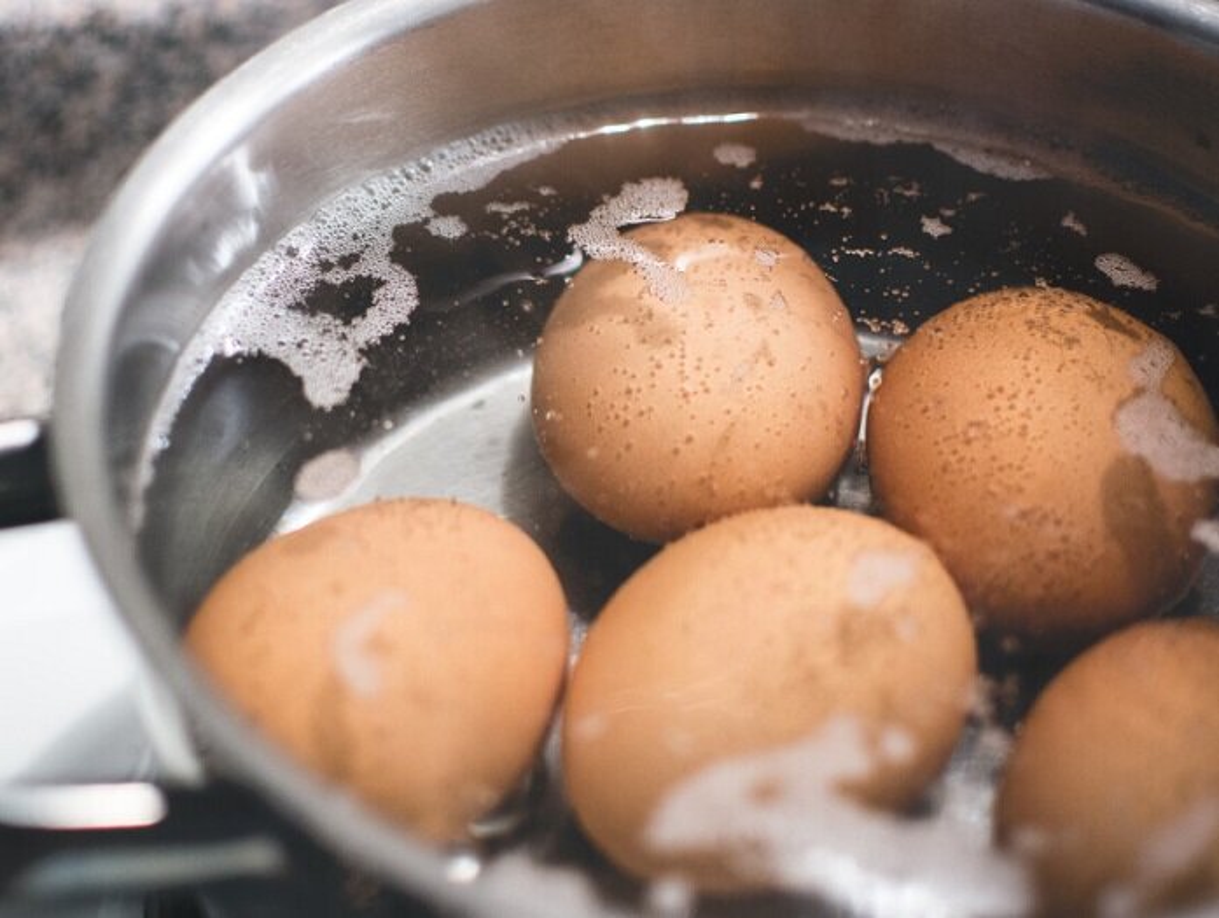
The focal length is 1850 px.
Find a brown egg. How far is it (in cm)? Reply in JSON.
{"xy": [763, 672], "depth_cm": 22.0}
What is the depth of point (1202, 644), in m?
0.23
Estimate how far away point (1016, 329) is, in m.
0.26
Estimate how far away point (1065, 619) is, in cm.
24.8
